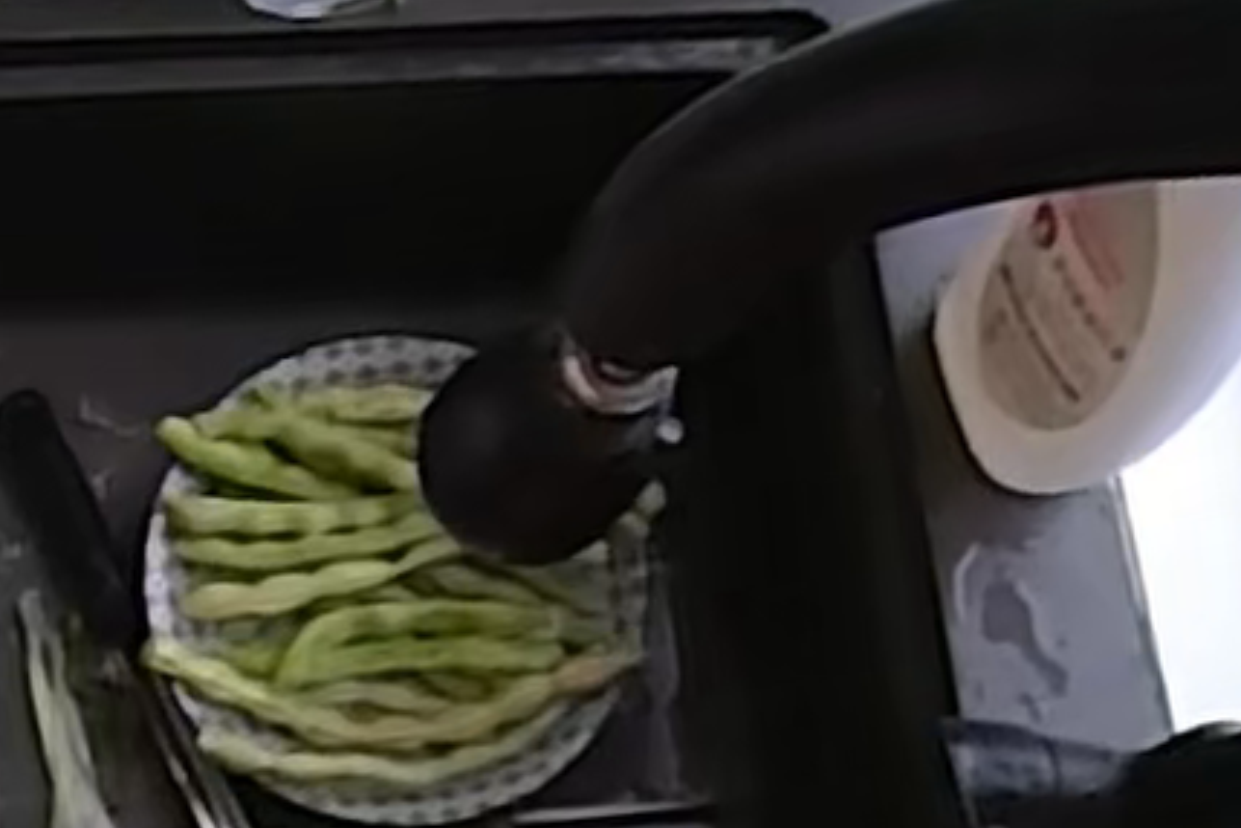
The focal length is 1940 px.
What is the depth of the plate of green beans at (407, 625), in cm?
78.8
